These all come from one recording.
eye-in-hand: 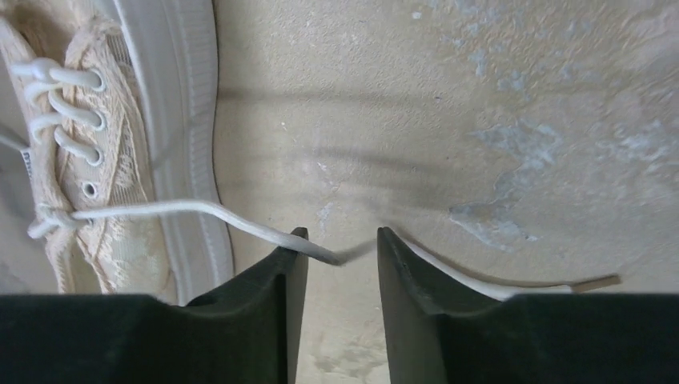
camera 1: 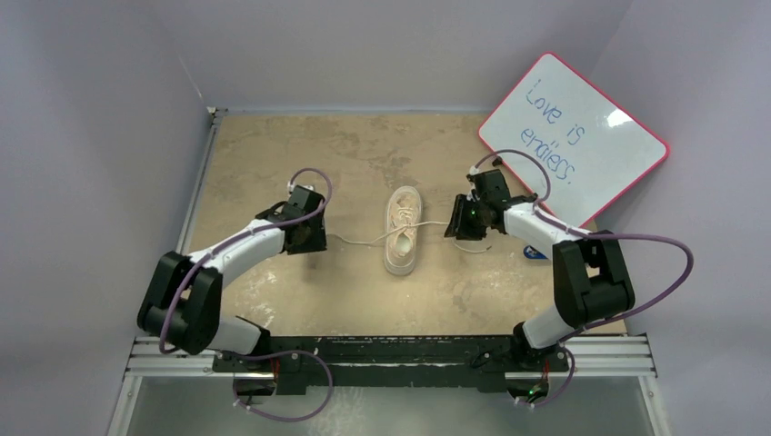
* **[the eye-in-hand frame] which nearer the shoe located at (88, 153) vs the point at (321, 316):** The shoe located at (88, 153).
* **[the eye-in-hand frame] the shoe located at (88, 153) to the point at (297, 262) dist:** 0.11 m.
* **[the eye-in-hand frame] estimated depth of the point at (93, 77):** 0.13 m.
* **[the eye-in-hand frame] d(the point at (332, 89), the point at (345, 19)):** 0.03 m.
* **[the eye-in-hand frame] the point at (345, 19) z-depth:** 0.14 m.
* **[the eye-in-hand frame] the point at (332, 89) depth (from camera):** 0.15 m.
